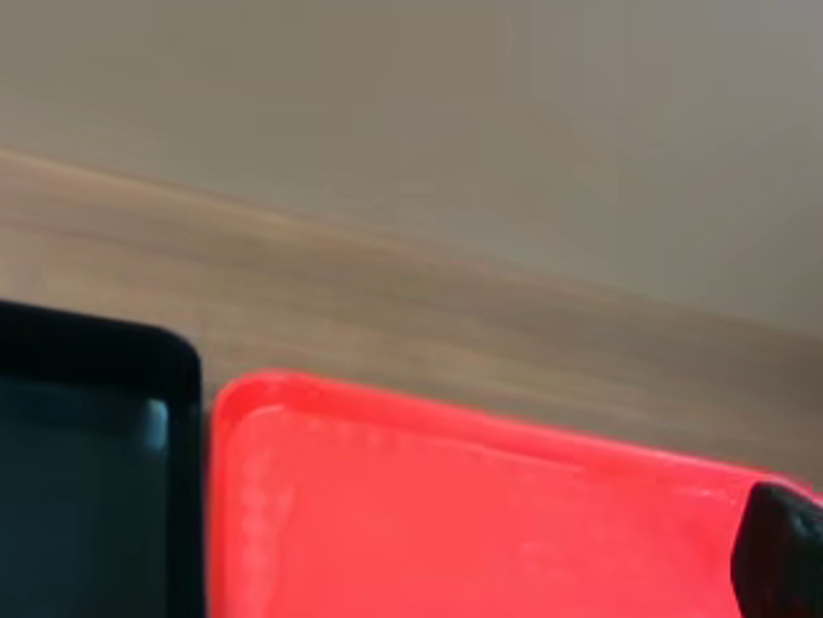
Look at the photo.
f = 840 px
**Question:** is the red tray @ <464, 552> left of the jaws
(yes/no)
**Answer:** no

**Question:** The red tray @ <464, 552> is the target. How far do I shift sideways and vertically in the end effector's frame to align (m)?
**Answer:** 0.07 m right, 0.24 m down

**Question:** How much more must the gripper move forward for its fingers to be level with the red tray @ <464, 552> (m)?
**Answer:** 0.23 m

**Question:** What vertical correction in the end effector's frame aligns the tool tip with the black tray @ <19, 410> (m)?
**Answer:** 0.17 m down

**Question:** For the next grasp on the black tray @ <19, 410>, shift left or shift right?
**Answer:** left

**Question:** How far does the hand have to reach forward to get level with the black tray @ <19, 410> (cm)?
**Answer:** 25 cm

